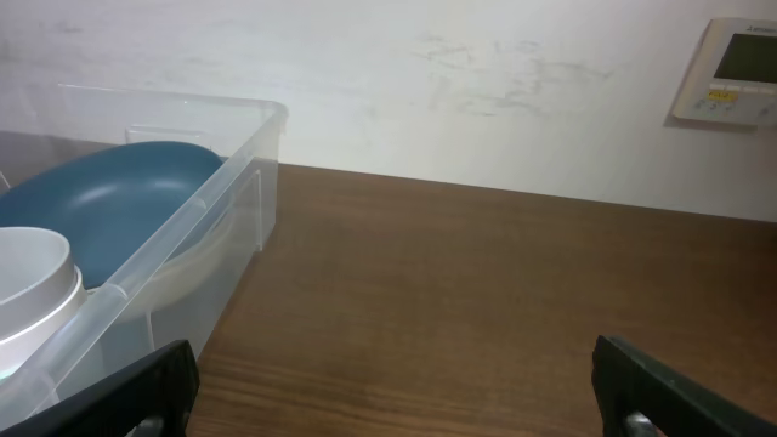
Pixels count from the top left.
Would moving the gripper 20 centimeters in its pointing direction leave it still before the white bowl at [37, 261]?
no
Is the white bowl at [37, 261] sitting left or right of the fingertips? Tell me briefly.
I'd say left.
